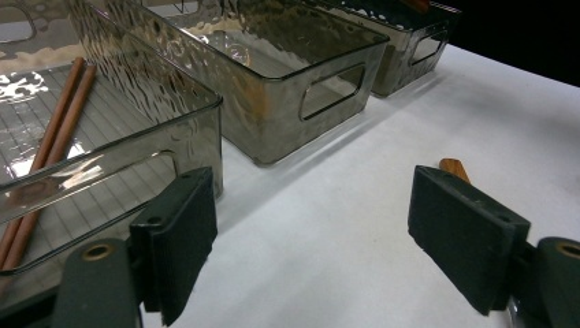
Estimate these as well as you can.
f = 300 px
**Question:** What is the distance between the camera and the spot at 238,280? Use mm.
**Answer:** 167 millimeters

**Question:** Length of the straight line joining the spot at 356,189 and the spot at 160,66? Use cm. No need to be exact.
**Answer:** 17 centimeters

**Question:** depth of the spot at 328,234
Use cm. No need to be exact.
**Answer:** 20 centimeters

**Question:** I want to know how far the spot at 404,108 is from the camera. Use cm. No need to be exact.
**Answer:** 33 centimeters

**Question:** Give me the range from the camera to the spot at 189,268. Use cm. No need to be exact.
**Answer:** 8 centimeters

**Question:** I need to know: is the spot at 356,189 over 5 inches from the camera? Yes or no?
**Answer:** yes

